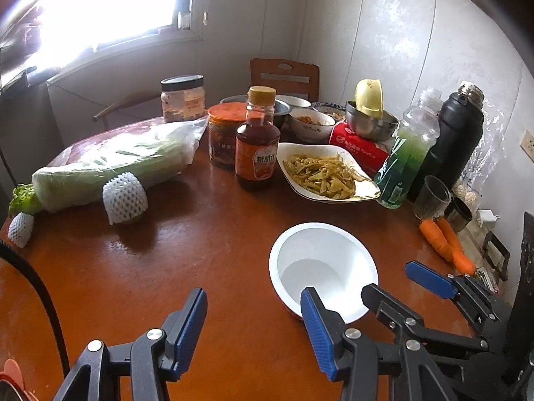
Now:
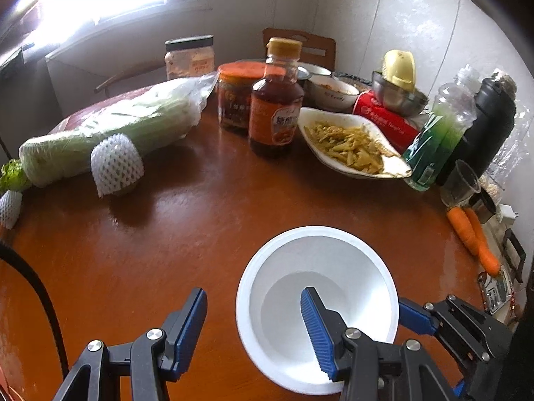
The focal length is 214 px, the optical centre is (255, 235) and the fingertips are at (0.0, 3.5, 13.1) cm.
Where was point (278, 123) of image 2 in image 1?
[258, 161]
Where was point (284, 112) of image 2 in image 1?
[263, 152]
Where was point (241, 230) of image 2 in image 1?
[230, 252]
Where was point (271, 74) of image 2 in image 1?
[252, 118]
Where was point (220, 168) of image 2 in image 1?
[212, 200]
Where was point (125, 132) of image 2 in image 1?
[131, 170]
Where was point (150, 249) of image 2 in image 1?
[156, 268]
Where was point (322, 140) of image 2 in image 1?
[299, 172]
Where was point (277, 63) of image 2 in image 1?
[256, 109]
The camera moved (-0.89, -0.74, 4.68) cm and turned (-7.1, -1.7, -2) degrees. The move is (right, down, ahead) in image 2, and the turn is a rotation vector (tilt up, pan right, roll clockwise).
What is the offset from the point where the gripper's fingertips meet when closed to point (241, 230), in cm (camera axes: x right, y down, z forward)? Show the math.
Same point in image 1: (230, 252)
Lens distortion: small
With the camera's turn undone = (230, 252) rotated by (7.1, 1.7, 2) degrees = (236, 225)
Shift in x = 236 - 241 = -5 px, too small to triangulate
Estimated depth: about 20.5 cm
Right of the camera = (x - centre x) * depth / focal length = (241 - 255) * 20.5 / 214 = -1.3 cm
Down from the camera = (y - centre y) * depth / focal length = (230 - 235) * 20.5 / 214 = -0.5 cm
From the fingertips = (right, down, depth) - fingertips = (-1.3, -0.5, 20.5) - (0.0, 3.5, 13.1) = (-1.3, -4.0, 7.4) cm
Would closing now pinch that exact spot? no
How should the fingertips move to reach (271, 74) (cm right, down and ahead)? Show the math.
Same point in image 1: (252, 118)
Lens distortion: too large to triangulate
Estimated depth: about 18.5 cm
Right of the camera: about 1.7 cm
Down from the camera: about -17.6 cm
From the fingertips = (right, down, depth) - fingertips = (1.7, -17.6, 18.5) - (0.0, 3.5, 13.1) = (1.7, -21.1, 5.4) cm
Would closing now pinch that exact spot? no
